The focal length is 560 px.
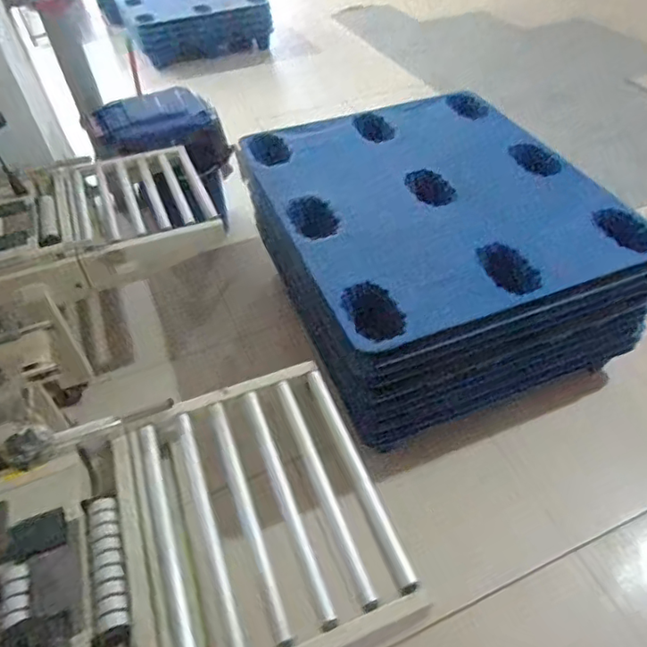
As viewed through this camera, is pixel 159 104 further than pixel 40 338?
Yes

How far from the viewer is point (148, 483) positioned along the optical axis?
43.45 inches

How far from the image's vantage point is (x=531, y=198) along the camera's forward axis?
1619mm

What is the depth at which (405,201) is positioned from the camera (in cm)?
173.2

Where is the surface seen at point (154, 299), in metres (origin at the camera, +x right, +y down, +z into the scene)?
(-0.620, -0.090, 2.156)

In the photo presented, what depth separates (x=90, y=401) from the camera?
1838 mm

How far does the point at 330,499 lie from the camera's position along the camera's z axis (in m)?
1.047

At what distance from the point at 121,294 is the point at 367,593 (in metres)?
1.774

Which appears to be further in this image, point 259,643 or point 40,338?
point 40,338

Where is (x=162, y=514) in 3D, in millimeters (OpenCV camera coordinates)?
(-294, 355, 1063)

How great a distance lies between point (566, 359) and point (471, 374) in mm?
326

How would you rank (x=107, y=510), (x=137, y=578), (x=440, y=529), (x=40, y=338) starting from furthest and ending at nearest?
(x=440, y=529) → (x=40, y=338) → (x=107, y=510) → (x=137, y=578)

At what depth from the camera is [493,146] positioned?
1.908 m

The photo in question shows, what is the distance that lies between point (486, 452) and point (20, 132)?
177.4 cm

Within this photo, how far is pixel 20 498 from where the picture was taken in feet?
3.593

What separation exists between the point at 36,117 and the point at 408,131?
1230mm

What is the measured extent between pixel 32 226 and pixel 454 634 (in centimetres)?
162.2

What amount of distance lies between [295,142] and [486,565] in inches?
58.40

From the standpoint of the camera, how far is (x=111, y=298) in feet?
7.655

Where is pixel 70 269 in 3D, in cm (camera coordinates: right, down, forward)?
(-69.0, -15.0, 162.0)

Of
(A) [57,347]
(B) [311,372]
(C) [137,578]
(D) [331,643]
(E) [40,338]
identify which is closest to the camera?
(D) [331,643]

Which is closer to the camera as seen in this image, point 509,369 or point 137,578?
point 137,578

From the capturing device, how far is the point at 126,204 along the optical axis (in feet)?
6.206
